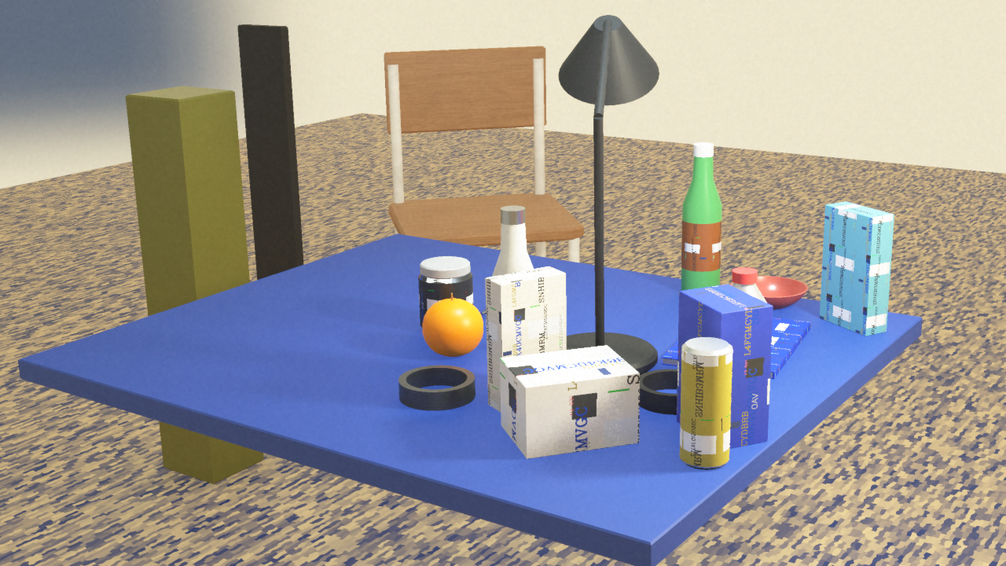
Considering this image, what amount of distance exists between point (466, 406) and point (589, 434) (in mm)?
199

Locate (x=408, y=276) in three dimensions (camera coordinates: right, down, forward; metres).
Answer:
(-0.156, -0.011, 2.108)

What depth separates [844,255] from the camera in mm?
1783

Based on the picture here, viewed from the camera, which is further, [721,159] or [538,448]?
[721,159]

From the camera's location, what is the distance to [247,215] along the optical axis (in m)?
5.286

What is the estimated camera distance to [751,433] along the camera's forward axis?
1.420m

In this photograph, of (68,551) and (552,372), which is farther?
(68,551)

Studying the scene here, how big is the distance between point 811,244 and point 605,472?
3472 mm

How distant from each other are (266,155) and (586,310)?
2480mm

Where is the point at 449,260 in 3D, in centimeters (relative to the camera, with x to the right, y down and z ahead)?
(-7.6, -3.2, 182.7)

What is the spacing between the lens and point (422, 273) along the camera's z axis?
1805 millimetres

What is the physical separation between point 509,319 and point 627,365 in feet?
0.507

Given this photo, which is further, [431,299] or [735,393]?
[431,299]

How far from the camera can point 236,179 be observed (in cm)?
272.1

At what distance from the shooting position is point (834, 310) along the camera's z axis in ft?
5.968

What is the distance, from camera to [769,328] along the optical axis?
1.392 m

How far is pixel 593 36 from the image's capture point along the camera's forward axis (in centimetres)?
182.8
